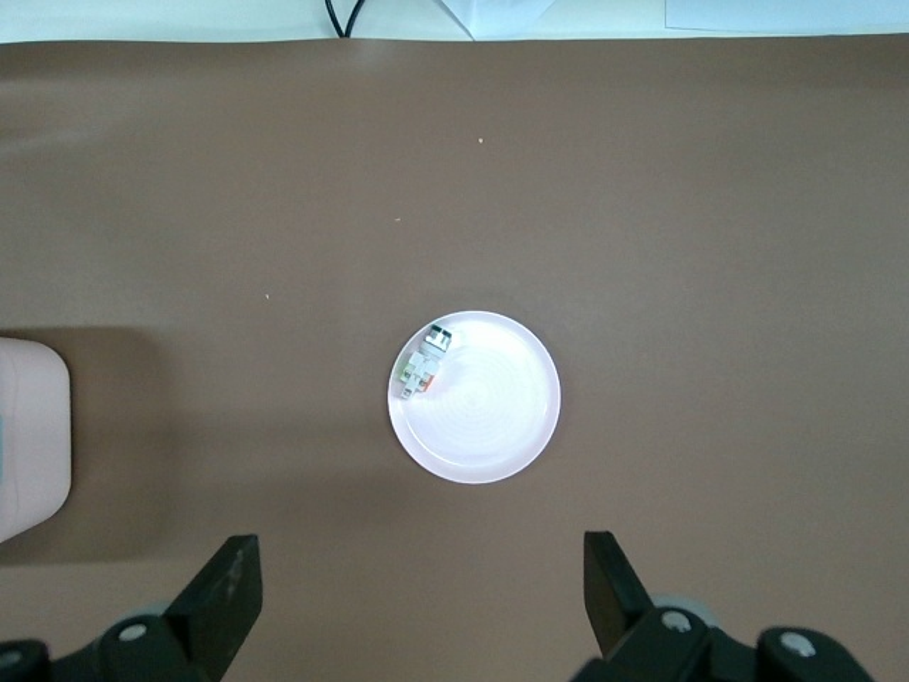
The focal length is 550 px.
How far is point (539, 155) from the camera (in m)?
0.61
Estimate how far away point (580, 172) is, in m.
0.61
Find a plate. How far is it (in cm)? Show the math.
Position in the image: (485, 419)
Edges: (388, 397), (560, 397)
Apparent size = 560 − 388 = 172 px
Actual size ≈ 18.5 cm
Depth = focal length × actual size / apparent size = 550 × 18.5 / 172 = 59.2 cm
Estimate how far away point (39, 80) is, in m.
0.62
